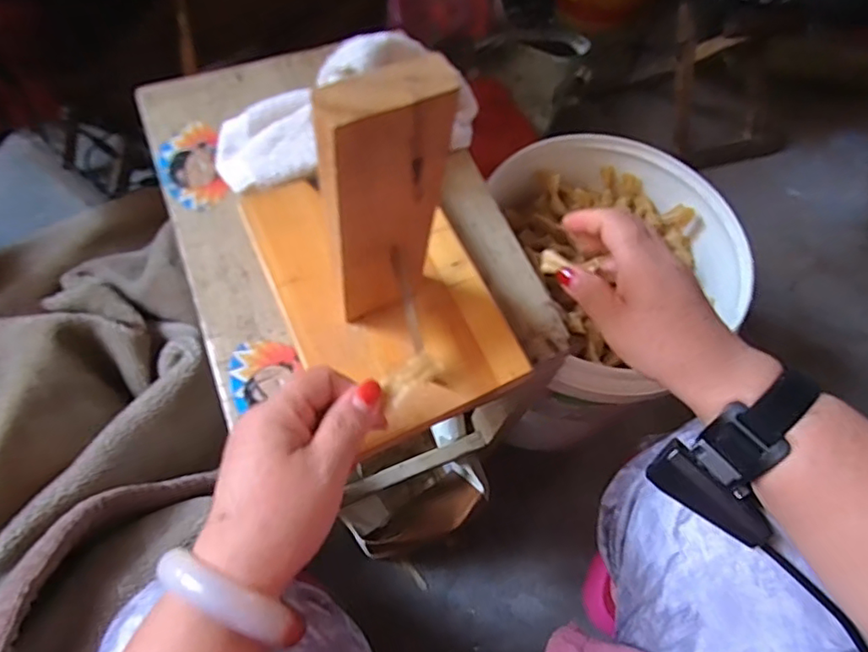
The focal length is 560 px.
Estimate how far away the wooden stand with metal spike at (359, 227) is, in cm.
32.1
